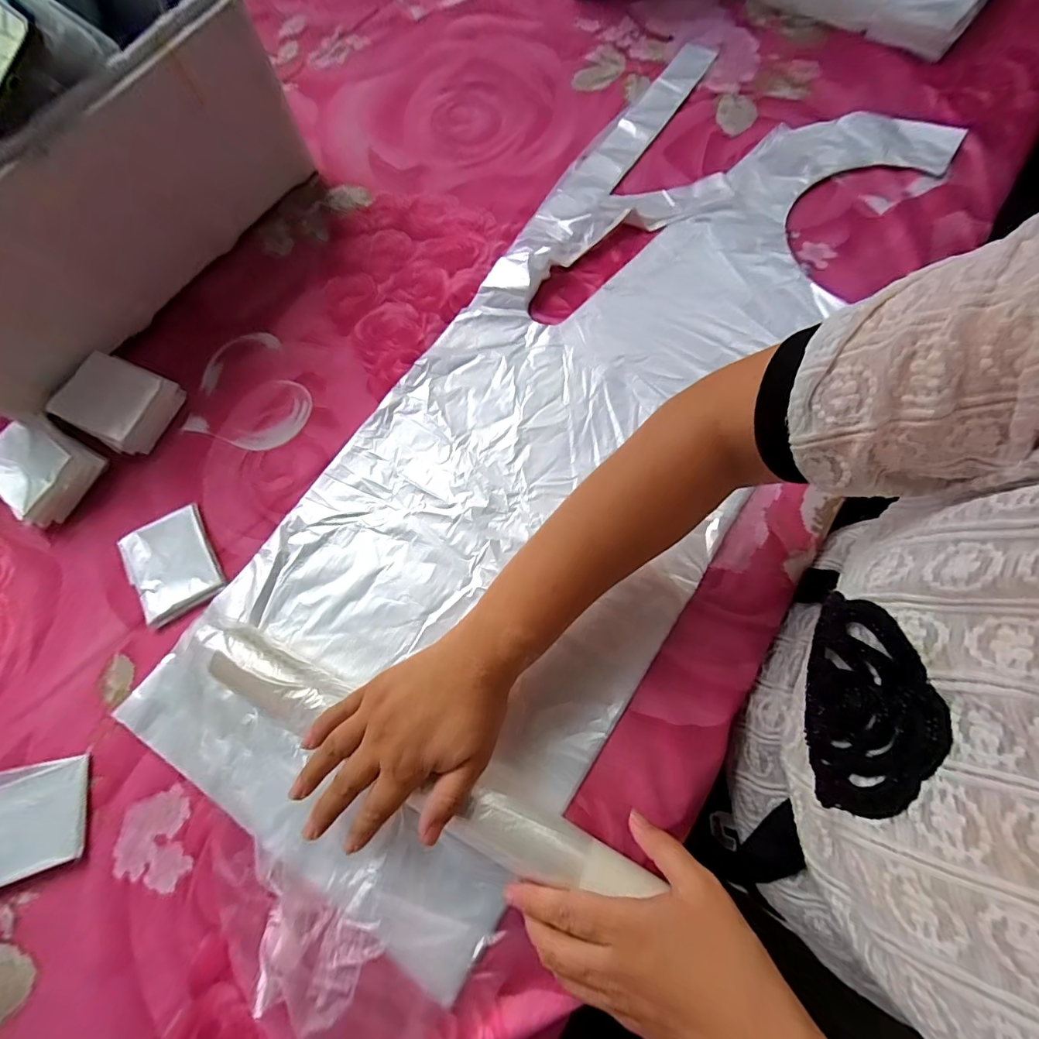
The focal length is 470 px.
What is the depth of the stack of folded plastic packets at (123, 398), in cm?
42.3
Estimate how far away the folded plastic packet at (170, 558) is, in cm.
38.4
